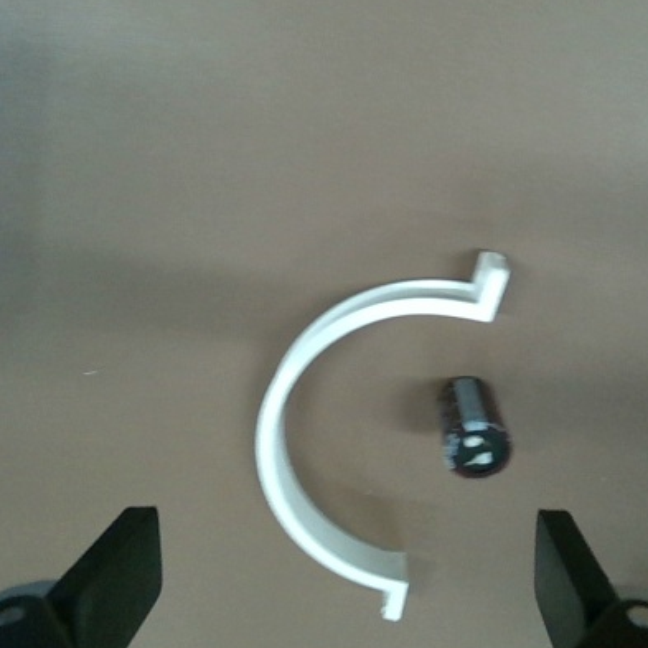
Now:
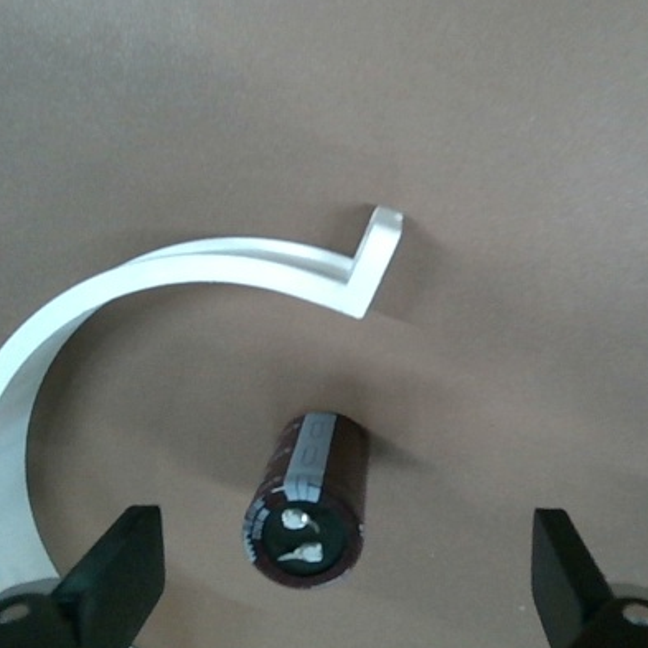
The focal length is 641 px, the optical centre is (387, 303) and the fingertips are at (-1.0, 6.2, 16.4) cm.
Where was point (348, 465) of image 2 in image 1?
[493, 405]
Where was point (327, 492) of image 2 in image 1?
[490, 423]
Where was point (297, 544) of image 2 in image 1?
[475, 455]
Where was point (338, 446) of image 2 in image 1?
[484, 396]
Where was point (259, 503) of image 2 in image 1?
[452, 436]
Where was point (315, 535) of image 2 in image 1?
[487, 447]
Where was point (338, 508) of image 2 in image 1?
[497, 431]
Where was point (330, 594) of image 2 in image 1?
[497, 480]
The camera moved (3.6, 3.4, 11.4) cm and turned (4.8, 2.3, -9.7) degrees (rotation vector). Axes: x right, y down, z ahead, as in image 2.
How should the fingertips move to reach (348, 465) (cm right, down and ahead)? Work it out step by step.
In image 1: (493, 405)
Lens distortion: small
With the camera's turn undone = (493, 405) rotated by (-4.8, -2.3, 9.7) degrees = (445, 475)
Shift in x = 445 - 348 = 97 px
Pixels from centre = 445 - 387 = 58 px
Depth = (focal length · move right - pixels from centre · move ahead) / shift = (641 · 3.6 - 58 · 11.4) / 97 = (2307.6 - 661.2) / 97 = 1646.4 / 97 = 17.0 cm
Right of the camera = (x - centre x) · depth / focal length = (348 - 387) · 17.0 / 641 = -1.0 cm
Down from the camera = (y - centre y) · depth / focal length = (465 - 303) · 17.0 / 641 = 4.3 cm
From the fingertips = (right, down, depth) - fingertips = (-1.0, 4.3, 17.0) - (-1.0, 6.2, 16.4) = (0.0, -1.9, 0.6) cm
Would the fingertips close on that exact spot? no
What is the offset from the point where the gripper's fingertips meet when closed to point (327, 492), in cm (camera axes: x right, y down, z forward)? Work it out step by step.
In image 1: (490, 423)
Lens distortion: small
With the camera's turn undone = (490, 423) rotated by (-4.8, -2.3, 9.7) degrees = (439, 492)
Shift in x = 439 - 327 = 112 px
Pixels from centre = 439 - 387 = 52 px
Depth = (focal length · move right - pixels from centre · move ahead) / shift = (641 · 3.6 - 52 · 11.4) / 112 = (2307.6 - 592.8) / 112 = 1714.8 / 112 = 15.3 cm
Right of the camera = (x - centre x) · depth / focal length = (327 - 387) · 15.3 / 641 = -1.4 cm
Down from the camera = (y - centre y) · depth / focal length = (492 - 303) · 15.3 / 641 = 4.5 cm
From the fingertips = (right, down, depth) - fingertips = (-1.4, 4.5, 15.3) - (-1.0, 6.2, 16.4) = (-0.4, -1.7, -1.1) cm
Would the fingertips close on that exact spot? maybe
